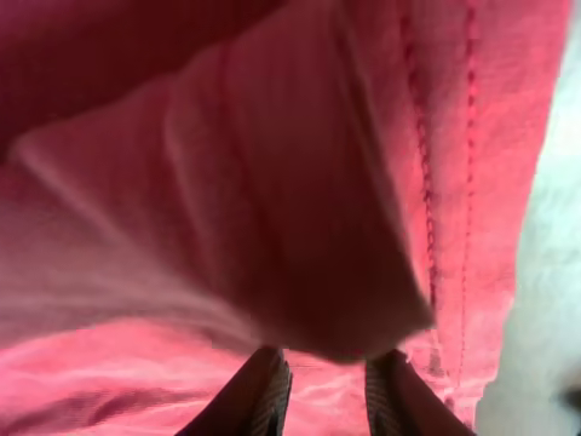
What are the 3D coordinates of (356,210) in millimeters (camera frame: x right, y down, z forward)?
(11, -1, 66)

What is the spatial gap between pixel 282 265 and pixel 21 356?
8.8cm

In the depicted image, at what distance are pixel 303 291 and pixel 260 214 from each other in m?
0.021

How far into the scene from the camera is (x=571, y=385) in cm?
9.9

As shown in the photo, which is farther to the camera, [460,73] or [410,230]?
[410,230]

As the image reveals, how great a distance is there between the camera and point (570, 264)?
6.6 cm

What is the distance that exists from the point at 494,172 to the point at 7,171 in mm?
80

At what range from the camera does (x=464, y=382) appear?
0.338 ft

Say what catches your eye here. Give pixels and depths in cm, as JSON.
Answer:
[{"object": "stitched hem", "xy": [449, 182], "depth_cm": 5.8}]

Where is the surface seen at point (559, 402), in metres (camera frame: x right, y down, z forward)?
(0.079, 0.054, 0.108)

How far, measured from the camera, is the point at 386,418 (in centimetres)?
7.2

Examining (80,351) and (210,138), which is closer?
(210,138)

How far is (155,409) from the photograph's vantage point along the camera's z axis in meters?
0.137

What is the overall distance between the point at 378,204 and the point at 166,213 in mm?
39

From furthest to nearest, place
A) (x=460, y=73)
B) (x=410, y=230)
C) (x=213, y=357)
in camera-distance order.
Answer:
1. (x=213, y=357)
2. (x=410, y=230)
3. (x=460, y=73)

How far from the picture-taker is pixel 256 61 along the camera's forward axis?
0.052 m

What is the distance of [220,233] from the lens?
7.5 centimetres

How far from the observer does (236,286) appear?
0.275 feet
